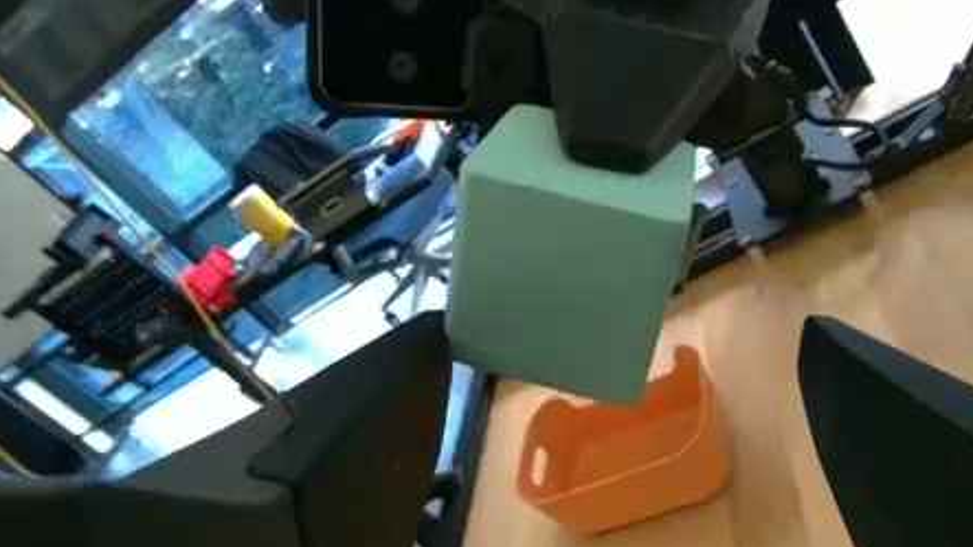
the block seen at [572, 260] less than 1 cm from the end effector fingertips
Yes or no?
No

